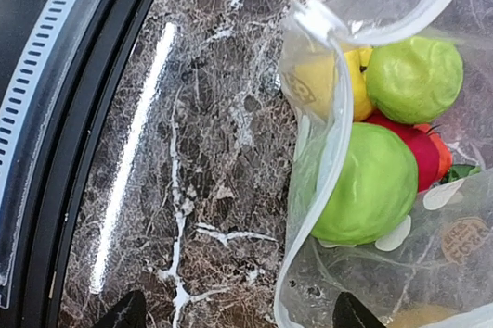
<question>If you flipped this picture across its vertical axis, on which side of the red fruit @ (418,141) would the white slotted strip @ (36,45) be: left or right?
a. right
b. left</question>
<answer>a</answer>
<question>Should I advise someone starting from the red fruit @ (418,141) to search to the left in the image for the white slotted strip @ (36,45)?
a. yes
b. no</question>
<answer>a</answer>
